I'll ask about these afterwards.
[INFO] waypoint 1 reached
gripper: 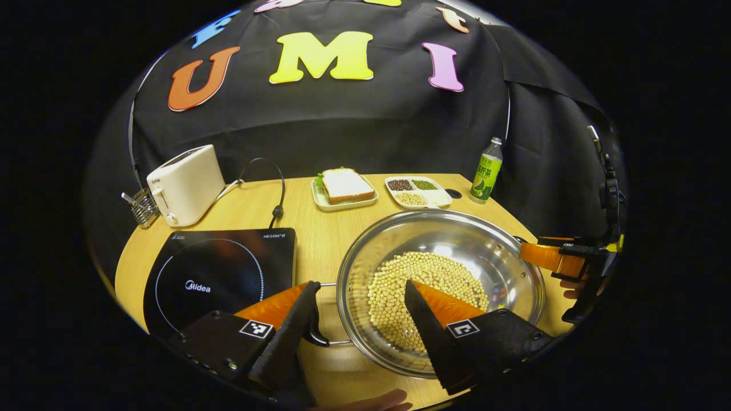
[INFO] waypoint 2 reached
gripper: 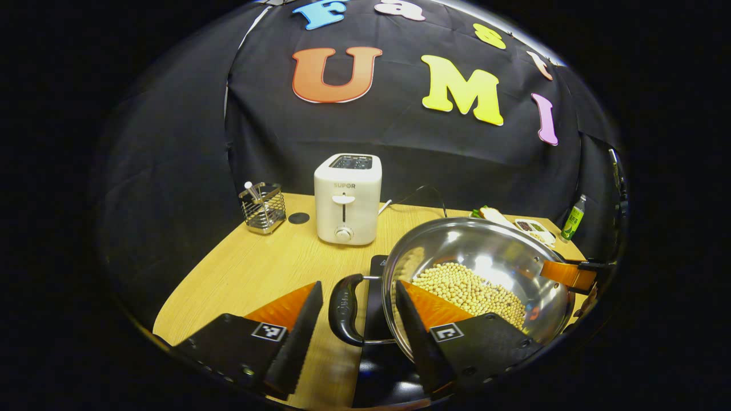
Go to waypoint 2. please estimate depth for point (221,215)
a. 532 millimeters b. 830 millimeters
a
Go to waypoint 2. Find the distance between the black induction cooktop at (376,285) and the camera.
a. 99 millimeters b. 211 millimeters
b
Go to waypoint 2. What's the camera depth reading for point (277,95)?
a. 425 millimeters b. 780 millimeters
a
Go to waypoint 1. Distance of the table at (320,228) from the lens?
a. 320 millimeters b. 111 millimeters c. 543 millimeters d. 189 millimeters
a
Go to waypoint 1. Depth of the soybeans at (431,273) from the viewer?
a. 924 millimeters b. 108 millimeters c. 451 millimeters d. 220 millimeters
d
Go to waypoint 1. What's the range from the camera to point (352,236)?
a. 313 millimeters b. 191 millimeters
a
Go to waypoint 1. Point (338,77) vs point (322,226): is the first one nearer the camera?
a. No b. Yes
a
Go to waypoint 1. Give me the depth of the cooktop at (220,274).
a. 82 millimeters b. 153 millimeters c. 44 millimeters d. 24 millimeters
b
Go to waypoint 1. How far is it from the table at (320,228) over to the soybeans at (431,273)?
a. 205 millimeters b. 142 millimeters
a
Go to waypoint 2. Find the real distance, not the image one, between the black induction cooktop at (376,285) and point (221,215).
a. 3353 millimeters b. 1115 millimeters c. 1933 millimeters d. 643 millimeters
d
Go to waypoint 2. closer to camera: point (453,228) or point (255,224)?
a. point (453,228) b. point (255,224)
a
